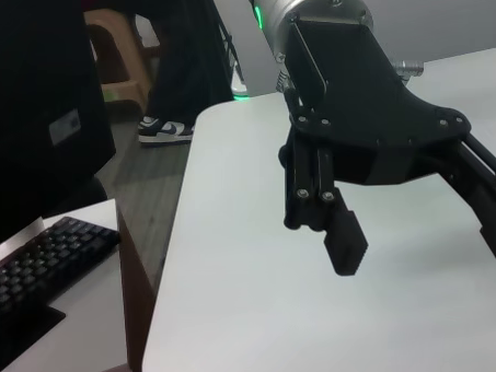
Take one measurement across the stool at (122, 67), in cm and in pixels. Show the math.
Physical size ≈ 33.2 cm
Opposite edges: (108, 8), (130, 100)
Apparent size = √((130 − 108)² + (100 − 8)²) = 95 px
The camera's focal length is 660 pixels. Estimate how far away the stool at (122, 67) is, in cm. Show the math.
Distance from the camera = focal length × physical size / apparent size = 660 × 33.2 / 95 = 230.7 cm
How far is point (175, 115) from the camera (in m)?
2.316
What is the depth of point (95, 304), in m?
0.818
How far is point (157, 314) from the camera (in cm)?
47.5
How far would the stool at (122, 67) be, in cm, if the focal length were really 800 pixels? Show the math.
Distance from the camera = focal length × physical size / apparent size = 800 × 33.2 / 95 = 279.6 cm
